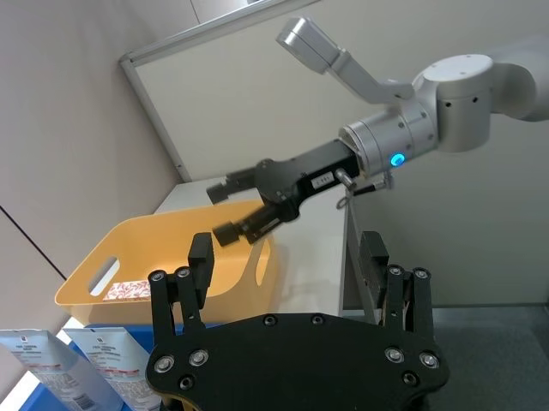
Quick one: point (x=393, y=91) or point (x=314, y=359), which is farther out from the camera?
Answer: point (x=393, y=91)
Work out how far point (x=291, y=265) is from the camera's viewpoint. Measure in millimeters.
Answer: approx. 600 mm
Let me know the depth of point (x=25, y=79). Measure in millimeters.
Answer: approx. 615 mm
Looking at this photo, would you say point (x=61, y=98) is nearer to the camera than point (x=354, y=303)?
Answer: yep
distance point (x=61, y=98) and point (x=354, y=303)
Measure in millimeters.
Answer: approx. 1134 mm
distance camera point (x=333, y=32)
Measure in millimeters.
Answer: approx. 732 mm
